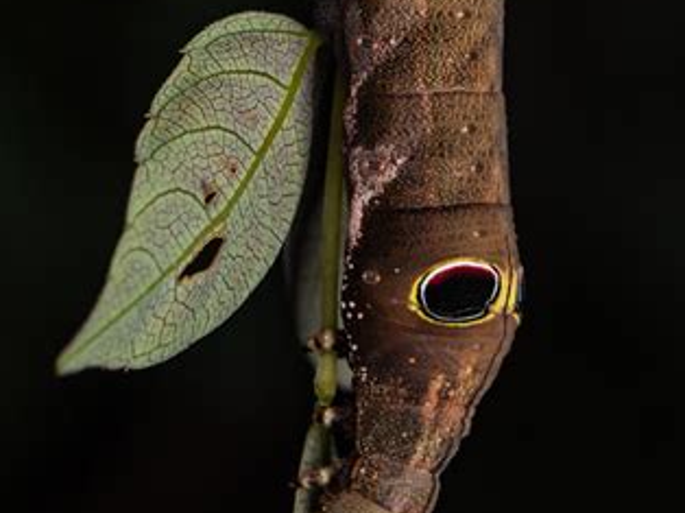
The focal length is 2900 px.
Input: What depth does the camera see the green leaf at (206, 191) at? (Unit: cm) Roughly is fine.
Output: 16cm
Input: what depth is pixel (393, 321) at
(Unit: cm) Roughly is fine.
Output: 18cm
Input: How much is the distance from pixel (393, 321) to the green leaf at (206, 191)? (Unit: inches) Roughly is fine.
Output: 1in
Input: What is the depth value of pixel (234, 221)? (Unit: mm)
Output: 165mm
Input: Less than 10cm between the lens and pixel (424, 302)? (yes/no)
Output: No
